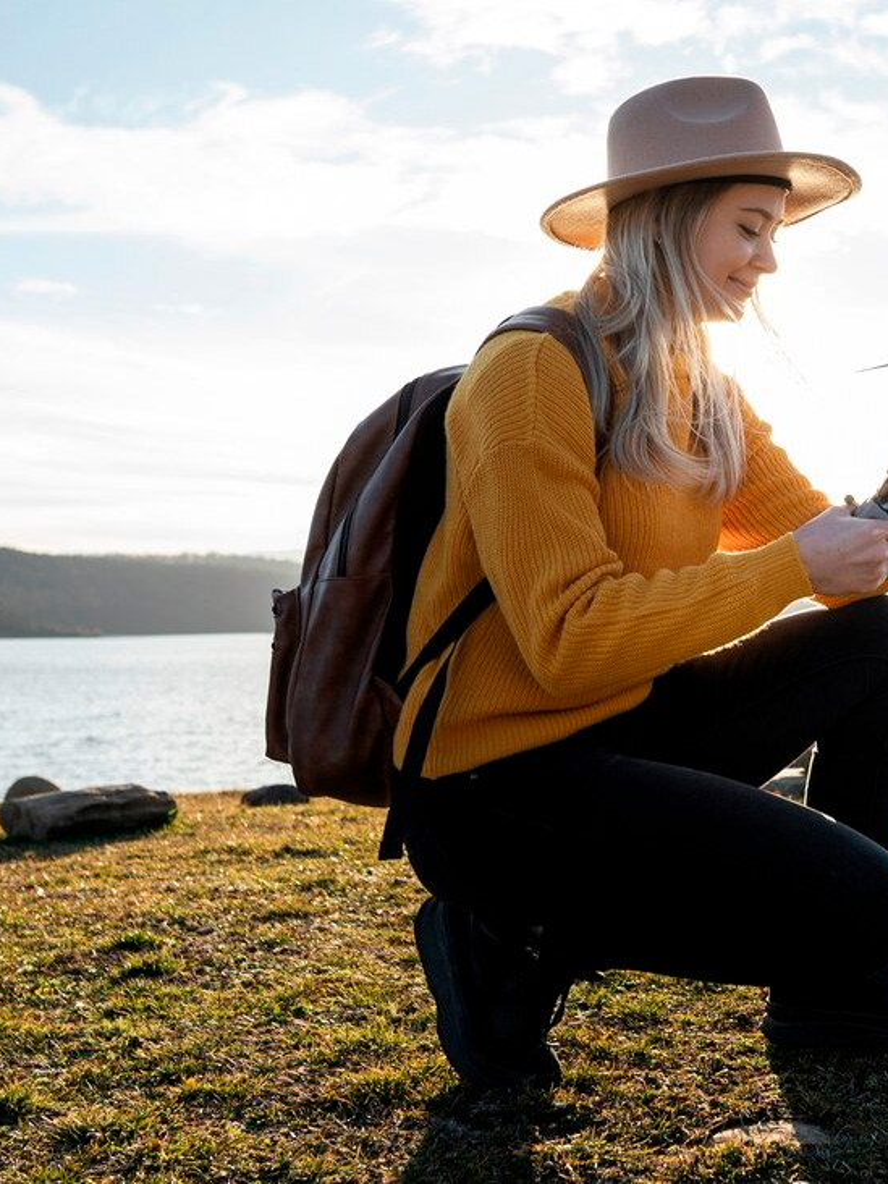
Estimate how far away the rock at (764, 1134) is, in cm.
269.3
